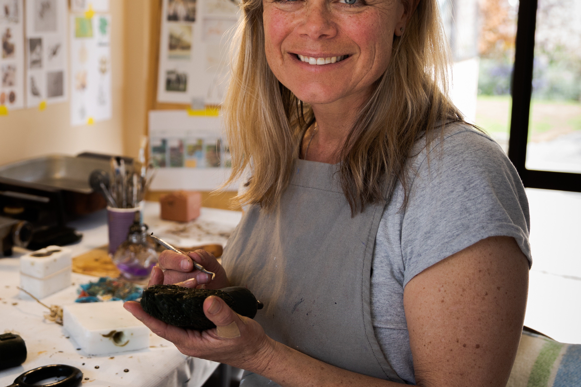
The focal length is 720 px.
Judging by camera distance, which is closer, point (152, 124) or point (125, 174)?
point (125, 174)

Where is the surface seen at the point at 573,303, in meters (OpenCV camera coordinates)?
(1.05, 0.41, 2.93)

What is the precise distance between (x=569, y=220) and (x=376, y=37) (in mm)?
2063

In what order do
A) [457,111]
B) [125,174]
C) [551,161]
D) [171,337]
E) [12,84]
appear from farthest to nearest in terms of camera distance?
1. [551,161]
2. [12,84]
3. [125,174]
4. [457,111]
5. [171,337]

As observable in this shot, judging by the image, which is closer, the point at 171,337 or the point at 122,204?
the point at 171,337

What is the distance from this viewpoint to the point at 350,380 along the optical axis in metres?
1.07

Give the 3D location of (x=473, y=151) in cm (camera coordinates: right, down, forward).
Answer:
(26, -6, 110)

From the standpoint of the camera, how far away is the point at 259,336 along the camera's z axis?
1.03 meters

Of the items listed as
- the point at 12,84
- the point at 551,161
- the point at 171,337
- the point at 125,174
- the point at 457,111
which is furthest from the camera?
the point at 551,161

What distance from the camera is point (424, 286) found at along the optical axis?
3.41 ft

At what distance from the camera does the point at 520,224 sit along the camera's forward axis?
105 centimetres

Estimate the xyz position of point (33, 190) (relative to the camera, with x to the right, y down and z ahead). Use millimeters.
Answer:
(-766, -6, 2070)

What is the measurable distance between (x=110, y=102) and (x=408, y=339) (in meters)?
2.12

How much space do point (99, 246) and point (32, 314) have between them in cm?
51

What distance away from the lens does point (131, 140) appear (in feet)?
10.2

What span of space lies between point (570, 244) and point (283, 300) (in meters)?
2.04

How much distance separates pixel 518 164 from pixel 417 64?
58.2 inches

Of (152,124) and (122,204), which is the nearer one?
(122,204)

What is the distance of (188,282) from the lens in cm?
124

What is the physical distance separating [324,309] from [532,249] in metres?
1.60

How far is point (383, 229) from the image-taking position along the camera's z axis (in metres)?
1.15

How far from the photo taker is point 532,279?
2955 mm

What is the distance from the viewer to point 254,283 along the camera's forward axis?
132 cm
